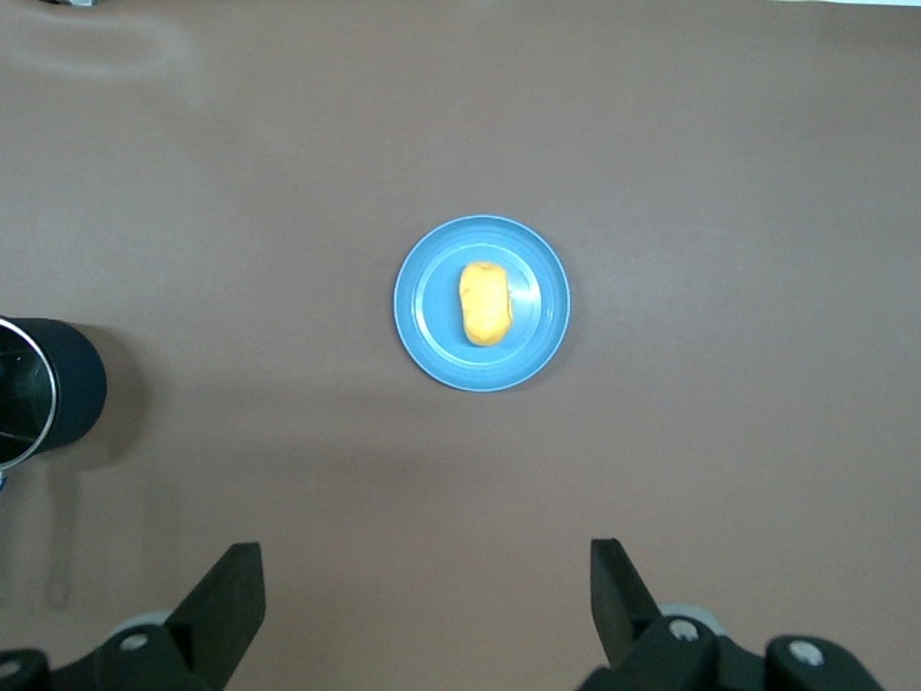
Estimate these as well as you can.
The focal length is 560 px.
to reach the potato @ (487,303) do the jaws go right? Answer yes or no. yes
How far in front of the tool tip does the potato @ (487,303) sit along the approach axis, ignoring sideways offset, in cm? 43.9cm in the pointing direction.
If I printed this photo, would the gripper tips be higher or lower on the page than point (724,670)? In the photo, the gripper tips appear higher than point (724,670).
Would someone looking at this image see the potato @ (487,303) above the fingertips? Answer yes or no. Yes.
